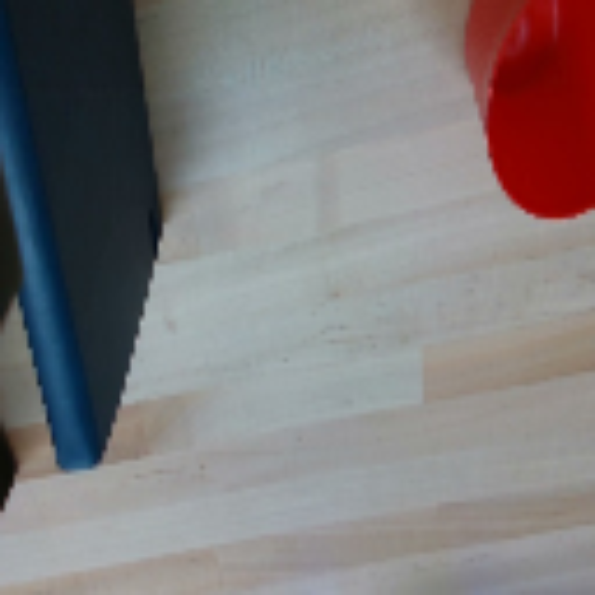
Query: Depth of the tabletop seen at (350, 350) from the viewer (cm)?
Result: 37.5 centimetres.
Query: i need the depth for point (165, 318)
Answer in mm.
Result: 365 millimetres.
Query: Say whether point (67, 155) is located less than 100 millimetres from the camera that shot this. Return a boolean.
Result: False
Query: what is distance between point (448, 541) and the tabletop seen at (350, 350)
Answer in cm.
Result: 14.9 centimetres.
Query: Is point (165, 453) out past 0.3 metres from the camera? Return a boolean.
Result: True
